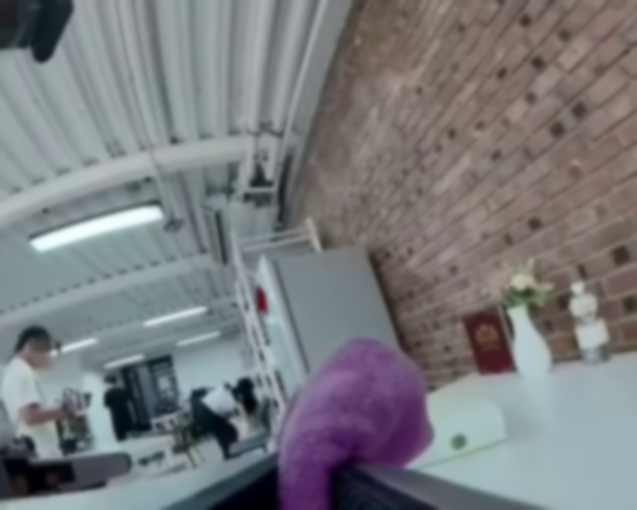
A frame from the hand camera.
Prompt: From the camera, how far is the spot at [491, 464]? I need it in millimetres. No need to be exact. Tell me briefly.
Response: 281mm, roughly.

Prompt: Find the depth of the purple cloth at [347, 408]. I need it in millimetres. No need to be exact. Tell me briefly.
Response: 89mm, roughly.

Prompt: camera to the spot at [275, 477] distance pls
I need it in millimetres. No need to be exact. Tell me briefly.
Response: Somewhere near 73mm.

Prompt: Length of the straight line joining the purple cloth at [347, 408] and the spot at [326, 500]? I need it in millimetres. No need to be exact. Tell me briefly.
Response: approx 36mm

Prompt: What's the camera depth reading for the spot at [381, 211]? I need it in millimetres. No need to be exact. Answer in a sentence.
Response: Its depth is about 1381mm.

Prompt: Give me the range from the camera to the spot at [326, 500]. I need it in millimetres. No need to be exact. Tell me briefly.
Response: Somewhere near 69mm.

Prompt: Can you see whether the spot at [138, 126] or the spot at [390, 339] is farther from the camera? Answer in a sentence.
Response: The spot at [138, 126] sits farther back.

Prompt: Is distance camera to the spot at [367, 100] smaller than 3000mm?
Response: Yep.

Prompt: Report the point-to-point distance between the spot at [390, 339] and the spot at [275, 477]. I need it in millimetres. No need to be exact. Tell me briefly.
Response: Somewhere around 1278mm.

